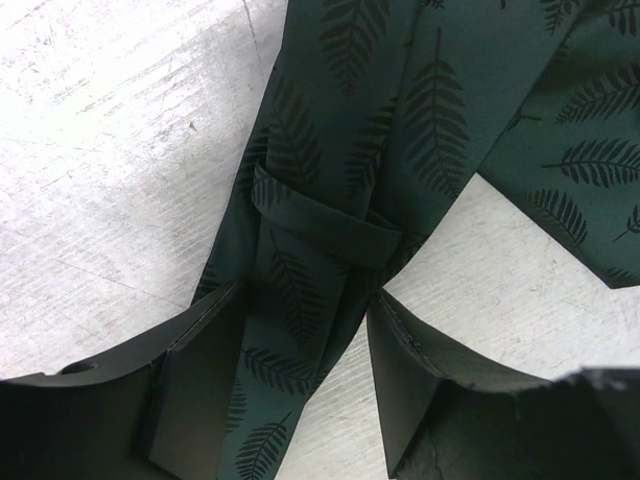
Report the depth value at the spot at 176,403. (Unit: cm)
Around 8.2 centimeters.
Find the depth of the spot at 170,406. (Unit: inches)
3.1 inches or so.
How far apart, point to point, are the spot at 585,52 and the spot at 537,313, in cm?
Roughly 10.7 centimeters in a straight line.
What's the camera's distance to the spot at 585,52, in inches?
It's roughly 5.1 inches from the lens.
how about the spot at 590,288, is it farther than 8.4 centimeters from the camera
Yes
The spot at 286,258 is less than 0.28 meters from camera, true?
Yes
